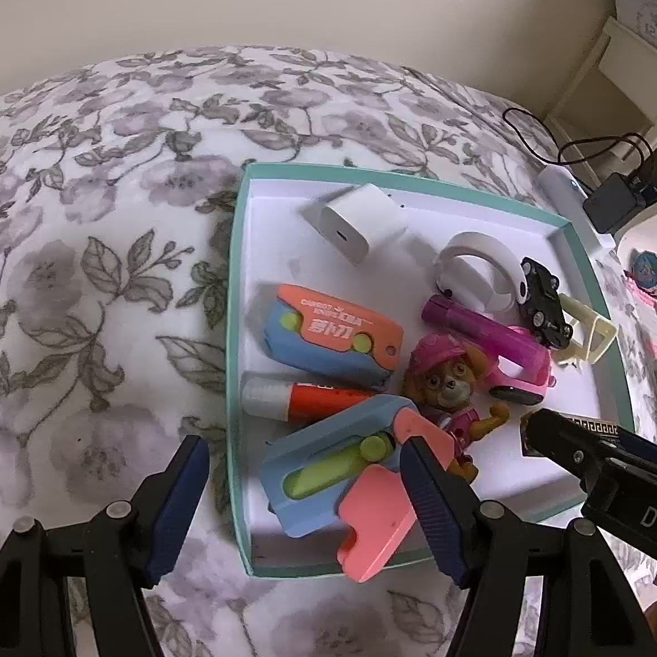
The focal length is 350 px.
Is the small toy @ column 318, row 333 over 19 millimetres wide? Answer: yes
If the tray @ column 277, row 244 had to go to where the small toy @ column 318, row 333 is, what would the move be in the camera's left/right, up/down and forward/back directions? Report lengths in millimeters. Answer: right by 24, then down by 59, then back by 40
